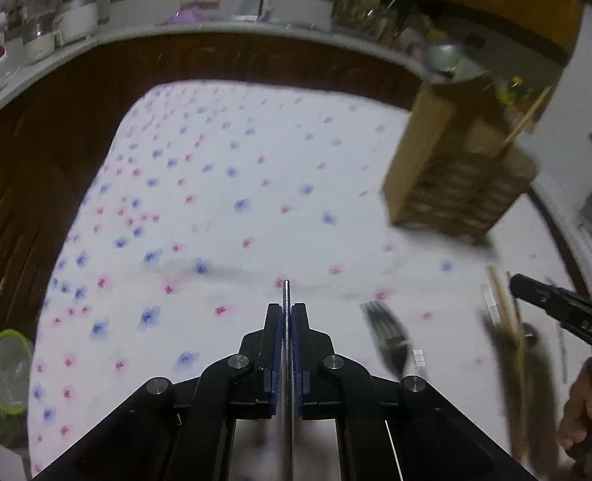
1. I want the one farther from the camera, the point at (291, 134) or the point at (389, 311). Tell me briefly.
Farther: the point at (291, 134)
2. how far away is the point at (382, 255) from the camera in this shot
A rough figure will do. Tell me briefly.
23 cm from the camera.
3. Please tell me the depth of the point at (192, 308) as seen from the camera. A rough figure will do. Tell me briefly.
17 cm, roughly.
